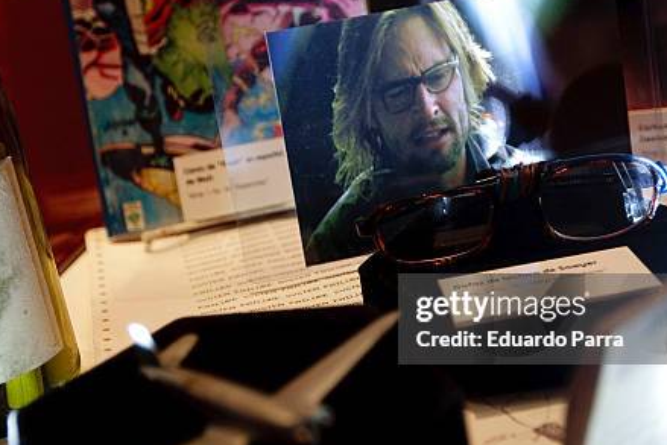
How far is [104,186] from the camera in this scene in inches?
30.1

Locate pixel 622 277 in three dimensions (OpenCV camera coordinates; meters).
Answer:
(0.13, 0.03, 0.45)

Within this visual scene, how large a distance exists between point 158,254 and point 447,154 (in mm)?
292

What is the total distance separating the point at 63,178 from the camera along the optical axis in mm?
821

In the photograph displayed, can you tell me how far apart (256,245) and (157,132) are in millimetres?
176

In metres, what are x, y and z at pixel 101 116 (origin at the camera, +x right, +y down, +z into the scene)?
(-0.18, -0.08, 0.74)

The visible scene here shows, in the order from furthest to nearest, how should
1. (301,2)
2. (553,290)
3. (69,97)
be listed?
1. (69,97)
2. (301,2)
3. (553,290)

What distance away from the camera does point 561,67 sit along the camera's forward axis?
542 millimetres

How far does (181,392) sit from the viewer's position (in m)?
0.31

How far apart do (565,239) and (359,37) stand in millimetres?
160

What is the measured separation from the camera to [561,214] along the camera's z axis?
0.49 m

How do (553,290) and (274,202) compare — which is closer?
(553,290)

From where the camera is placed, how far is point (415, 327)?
0.40 metres

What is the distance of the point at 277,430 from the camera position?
28 cm

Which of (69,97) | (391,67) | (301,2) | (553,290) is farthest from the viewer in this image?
(69,97)

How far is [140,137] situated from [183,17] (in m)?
0.10

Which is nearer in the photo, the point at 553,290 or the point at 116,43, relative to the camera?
the point at 553,290

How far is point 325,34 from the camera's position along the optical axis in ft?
1.77

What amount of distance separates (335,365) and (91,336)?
1.09 ft

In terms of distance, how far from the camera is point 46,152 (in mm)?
809

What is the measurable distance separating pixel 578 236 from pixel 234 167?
26 centimetres

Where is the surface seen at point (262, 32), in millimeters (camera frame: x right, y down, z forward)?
(-43, -116, 587)

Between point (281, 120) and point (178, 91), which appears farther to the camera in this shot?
point (178, 91)
